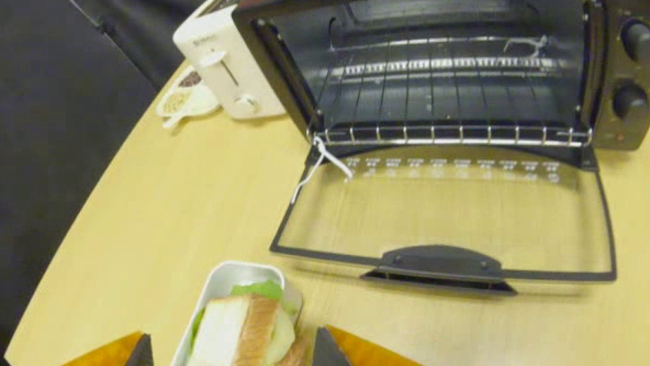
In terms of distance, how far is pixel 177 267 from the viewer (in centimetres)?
32.1

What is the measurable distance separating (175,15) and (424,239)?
2.526ft

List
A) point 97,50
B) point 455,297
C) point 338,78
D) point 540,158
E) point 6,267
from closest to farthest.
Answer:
1. point 455,297
2. point 540,158
3. point 338,78
4. point 6,267
5. point 97,50

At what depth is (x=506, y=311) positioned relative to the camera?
209 millimetres

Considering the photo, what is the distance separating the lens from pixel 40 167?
25.83 inches

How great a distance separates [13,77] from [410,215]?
876 mm

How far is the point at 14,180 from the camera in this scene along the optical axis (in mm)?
602

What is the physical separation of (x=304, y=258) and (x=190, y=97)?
39.4 centimetres

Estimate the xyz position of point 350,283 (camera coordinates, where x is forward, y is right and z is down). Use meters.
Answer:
(0.263, 0.022, 0.085)

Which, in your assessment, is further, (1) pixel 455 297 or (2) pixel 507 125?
(2) pixel 507 125

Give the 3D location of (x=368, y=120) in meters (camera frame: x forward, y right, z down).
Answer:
(0.328, 0.042, -0.066)

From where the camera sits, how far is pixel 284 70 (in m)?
0.273

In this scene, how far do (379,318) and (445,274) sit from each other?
61mm

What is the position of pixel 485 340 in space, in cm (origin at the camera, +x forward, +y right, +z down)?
(20.1, 11.4, 11.2)

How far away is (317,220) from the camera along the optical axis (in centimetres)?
30.9

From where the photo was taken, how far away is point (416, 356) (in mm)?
210

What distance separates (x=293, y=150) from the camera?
0.383 metres

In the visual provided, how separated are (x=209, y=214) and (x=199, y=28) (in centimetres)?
23.0

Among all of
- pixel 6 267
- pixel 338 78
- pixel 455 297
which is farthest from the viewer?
pixel 6 267

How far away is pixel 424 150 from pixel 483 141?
57mm

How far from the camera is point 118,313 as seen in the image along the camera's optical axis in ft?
0.981

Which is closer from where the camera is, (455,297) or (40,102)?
(455,297)

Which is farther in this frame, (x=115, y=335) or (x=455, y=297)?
(x=115, y=335)
